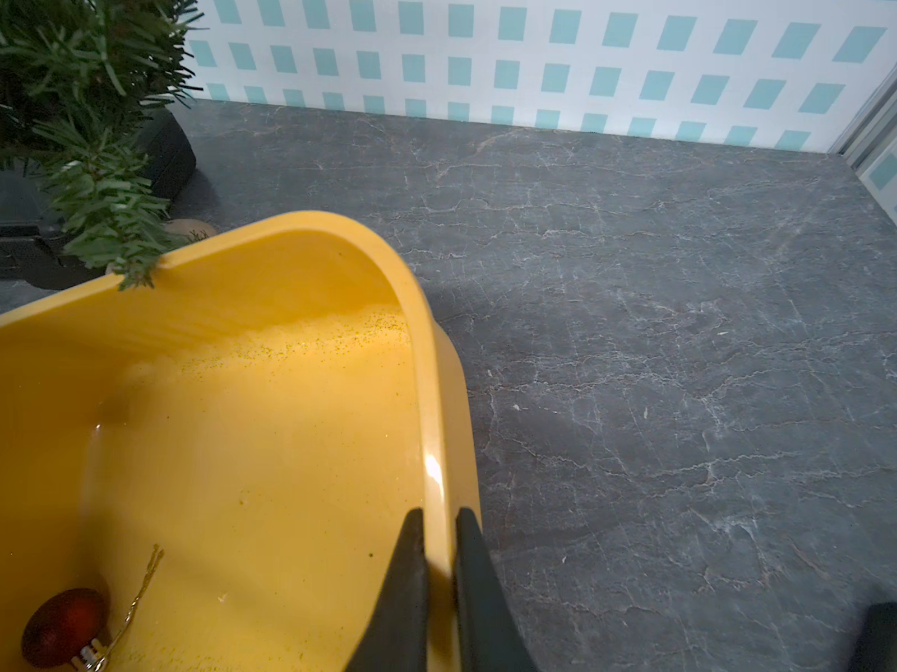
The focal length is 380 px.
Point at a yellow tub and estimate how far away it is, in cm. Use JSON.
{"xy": [231, 416], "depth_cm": 18.3}
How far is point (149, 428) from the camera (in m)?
0.201
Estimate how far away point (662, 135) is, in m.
0.500
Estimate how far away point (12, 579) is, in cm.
17.3
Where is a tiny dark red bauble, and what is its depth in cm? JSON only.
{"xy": [66, 621], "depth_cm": 17.1}
